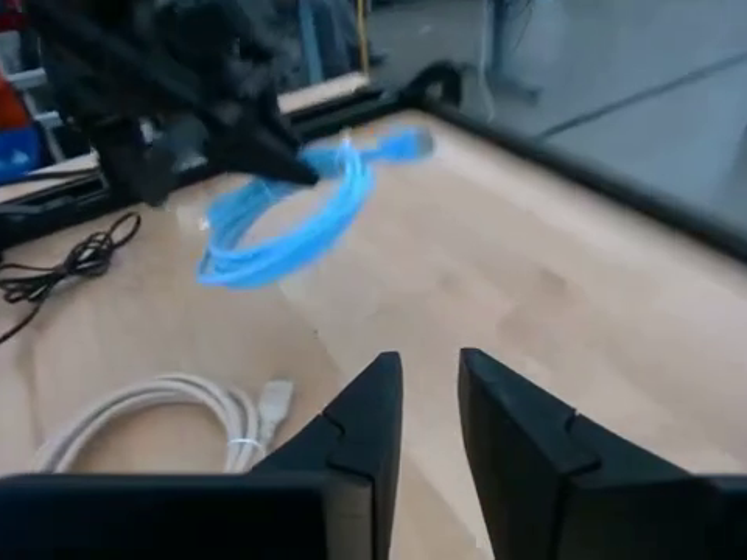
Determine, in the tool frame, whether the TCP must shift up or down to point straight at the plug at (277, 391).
Down
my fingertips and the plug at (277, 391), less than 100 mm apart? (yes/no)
No
